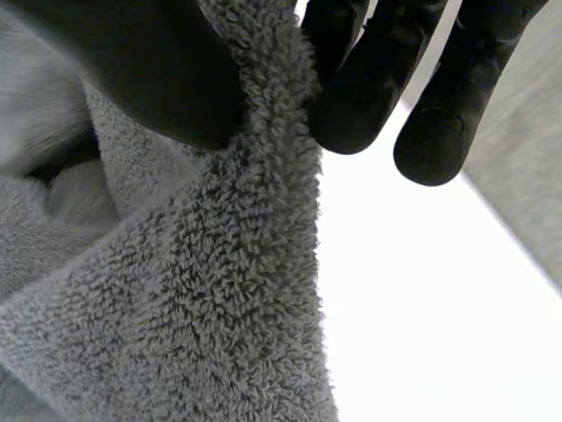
Let me know the depth of the point at (531, 318). Answer: 55.7 cm
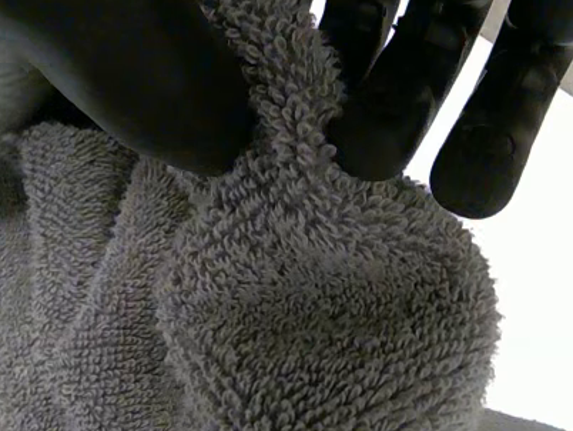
Let me know the depth of the point at (559, 102). Answer: 60.5 cm
